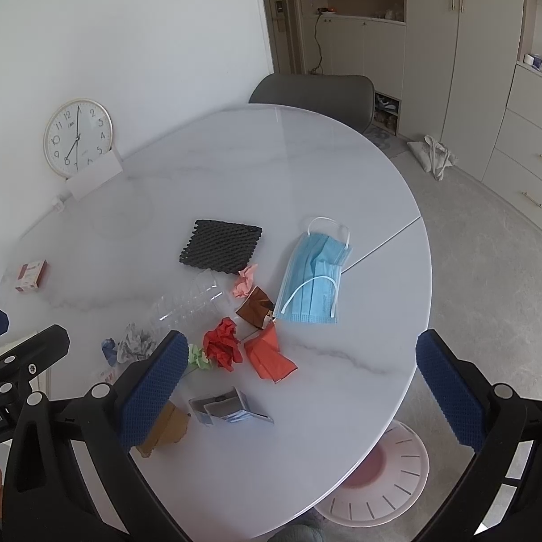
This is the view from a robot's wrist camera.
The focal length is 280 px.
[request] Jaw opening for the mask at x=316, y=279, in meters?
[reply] I'd put it at 0.083 m.
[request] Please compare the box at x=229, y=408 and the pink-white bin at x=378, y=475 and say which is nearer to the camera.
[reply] Looks like the box.
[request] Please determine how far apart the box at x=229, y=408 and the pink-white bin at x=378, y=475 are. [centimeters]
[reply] Around 51.5 cm, point to point.
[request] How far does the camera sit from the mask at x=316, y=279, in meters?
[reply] 0.381 m or so.
